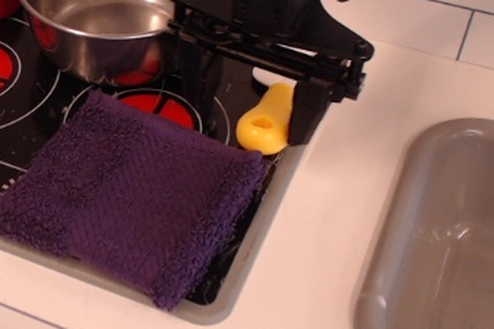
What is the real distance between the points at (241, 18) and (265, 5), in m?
0.016
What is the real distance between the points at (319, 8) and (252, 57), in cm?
4.0
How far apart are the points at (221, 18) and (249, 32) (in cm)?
1.6
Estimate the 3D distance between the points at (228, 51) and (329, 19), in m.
0.052
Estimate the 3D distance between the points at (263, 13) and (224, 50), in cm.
4.1
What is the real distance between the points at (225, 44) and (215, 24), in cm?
1.4
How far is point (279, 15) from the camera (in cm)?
40.5
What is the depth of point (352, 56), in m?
0.406
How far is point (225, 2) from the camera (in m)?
0.434
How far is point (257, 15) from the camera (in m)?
0.412
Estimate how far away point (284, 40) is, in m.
0.414
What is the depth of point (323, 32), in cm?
41.7
